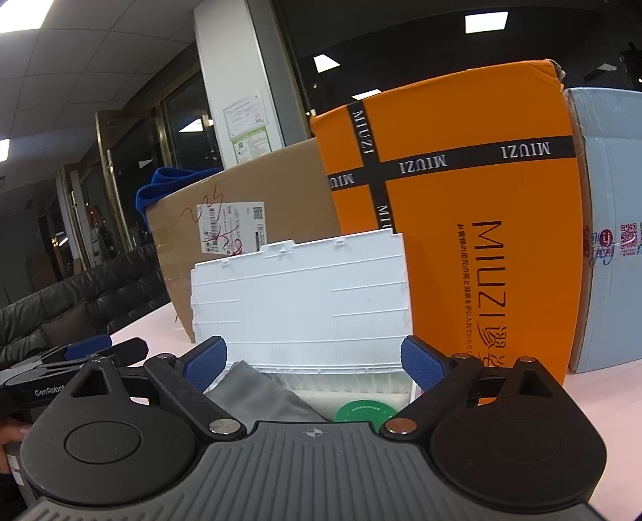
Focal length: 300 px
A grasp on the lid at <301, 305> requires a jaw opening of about 10.6 centimetres.
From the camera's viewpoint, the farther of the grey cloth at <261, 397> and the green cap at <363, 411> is the grey cloth.
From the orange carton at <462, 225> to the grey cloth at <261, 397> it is 20.3 centimetres.
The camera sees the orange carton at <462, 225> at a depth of 19.6 centimetres.
